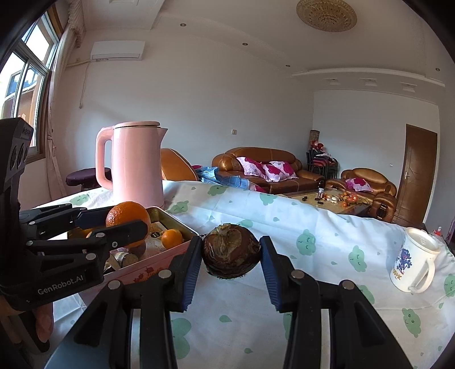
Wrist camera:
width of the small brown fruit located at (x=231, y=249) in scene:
4cm
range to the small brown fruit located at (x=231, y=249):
10cm
